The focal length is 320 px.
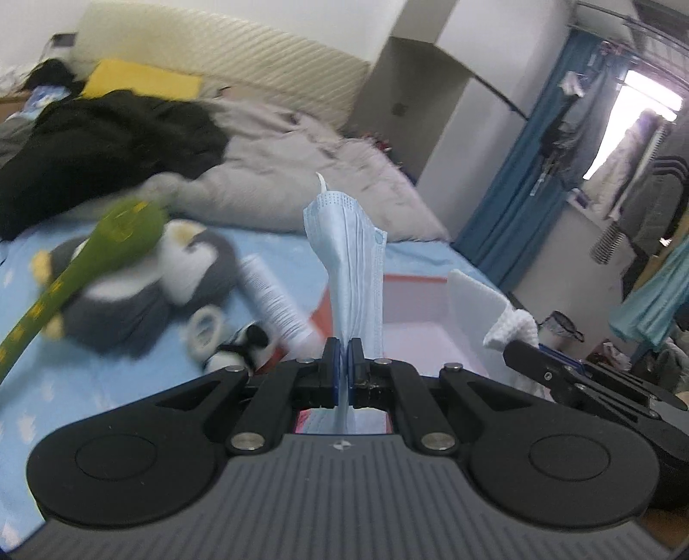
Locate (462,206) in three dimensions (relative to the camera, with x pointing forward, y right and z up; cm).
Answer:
(236.0, 93.3, 49.6)

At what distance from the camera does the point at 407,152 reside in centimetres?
209.1

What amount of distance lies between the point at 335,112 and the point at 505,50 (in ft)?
3.963

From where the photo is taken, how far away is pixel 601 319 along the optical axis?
1681 mm

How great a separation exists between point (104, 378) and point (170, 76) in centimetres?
165.7

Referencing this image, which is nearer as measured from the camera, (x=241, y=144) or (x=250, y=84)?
(x=241, y=144)

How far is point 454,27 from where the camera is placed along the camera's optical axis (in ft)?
4.283

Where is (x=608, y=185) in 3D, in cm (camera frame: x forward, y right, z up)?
(117.0, 134.0, 42.5)

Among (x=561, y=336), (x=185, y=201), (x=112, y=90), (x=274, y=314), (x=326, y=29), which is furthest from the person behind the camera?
(x=561, y=336)

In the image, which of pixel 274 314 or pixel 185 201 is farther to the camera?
pixel 185 201

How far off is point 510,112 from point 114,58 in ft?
8.395

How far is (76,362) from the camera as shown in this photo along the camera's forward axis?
0.959 feet

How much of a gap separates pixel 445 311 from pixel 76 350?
0.678 meters

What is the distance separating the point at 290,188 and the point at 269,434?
69.8cm

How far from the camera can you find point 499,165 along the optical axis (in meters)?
2.203

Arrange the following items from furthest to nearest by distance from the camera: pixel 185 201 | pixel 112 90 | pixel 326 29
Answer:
pixel 326 29 → pixel 112 90 → pixel 185 201

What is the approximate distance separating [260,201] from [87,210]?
1.227ft

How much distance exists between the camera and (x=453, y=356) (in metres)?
0.613

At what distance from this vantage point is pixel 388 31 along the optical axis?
1.690 m

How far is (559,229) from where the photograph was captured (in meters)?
1.999

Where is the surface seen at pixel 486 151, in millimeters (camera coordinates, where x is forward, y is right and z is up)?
(2066, 1046, 860)

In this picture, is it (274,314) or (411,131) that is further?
(411,131)

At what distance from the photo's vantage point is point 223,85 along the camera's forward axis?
1521 millimetres
